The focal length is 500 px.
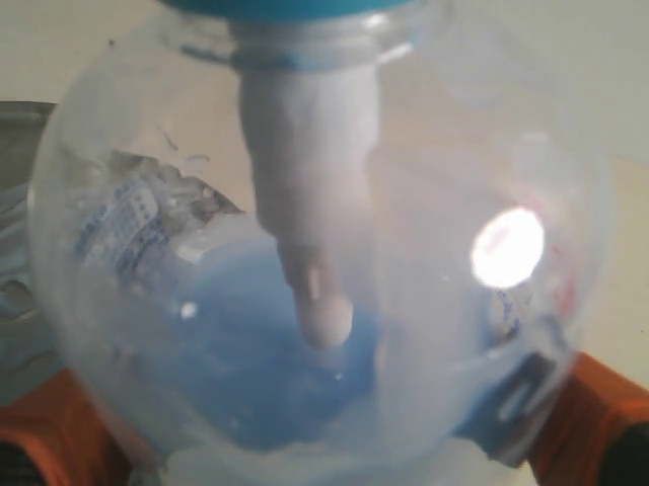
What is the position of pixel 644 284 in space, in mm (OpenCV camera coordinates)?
(213, 40, 335)

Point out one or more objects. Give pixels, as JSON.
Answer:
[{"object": "bottle", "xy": [315, 254]}]

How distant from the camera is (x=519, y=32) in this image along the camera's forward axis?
0.378 meters

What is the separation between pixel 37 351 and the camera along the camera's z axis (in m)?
0.226

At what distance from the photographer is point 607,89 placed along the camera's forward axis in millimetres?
386

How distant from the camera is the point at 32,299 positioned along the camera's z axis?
24.3 centimetres

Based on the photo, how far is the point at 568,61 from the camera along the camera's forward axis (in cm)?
38.1

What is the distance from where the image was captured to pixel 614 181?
407 millimetres

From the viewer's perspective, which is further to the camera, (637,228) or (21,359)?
(637,228)

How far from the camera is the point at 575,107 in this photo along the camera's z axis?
40.8 centimetres

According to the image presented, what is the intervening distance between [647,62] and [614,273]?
15.9 cm

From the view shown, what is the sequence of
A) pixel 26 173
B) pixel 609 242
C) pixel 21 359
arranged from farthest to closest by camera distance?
pixel 609 242, pixel 26 173, pixel 21 359

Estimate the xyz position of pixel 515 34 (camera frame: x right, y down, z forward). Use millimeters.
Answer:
(145, -143, 381)

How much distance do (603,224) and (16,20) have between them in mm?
475

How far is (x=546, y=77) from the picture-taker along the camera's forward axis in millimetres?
414

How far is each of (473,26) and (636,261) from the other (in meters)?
0.223

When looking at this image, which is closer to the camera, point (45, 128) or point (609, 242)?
point (45, 128)
